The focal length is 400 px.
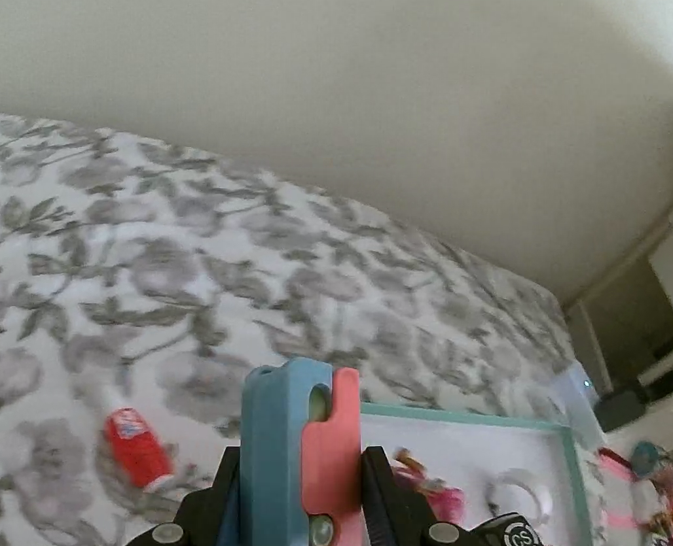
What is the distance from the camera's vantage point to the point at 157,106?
437mm

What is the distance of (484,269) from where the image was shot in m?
0.54

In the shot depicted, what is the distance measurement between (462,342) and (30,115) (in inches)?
24.74

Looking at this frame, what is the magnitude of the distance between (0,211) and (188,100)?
25.2 cm

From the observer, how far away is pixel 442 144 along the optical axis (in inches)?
19.29

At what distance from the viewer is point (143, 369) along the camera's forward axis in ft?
0.84

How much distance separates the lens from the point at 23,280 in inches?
9.96

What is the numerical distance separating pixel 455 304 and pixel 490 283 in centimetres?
10.5

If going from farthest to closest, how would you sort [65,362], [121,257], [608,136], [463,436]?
1. [608,136]
2. [463,436]
3. [121,257]
4. [65,362]

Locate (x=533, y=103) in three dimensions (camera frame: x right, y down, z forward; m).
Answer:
(0.252, -0.229, 0.442)

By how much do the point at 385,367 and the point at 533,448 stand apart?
19.2 cm

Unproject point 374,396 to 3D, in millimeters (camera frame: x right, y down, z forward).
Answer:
(33, 102, 325)

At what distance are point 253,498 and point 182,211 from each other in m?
0.34

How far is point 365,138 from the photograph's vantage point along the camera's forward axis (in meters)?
0.49

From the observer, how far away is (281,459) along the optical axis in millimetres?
91

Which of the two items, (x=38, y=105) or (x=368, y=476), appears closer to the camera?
(x=368, y=476)

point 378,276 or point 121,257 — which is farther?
point 378,276

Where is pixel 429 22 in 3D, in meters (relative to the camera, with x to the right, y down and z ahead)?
(0.108, -0.289, 0.385)

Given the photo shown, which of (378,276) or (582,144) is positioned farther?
(582,144)

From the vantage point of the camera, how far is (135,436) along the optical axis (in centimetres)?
20.6

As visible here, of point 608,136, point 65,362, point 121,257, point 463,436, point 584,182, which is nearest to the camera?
point 65,362

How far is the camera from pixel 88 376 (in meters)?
0.23

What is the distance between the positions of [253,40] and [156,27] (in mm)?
115
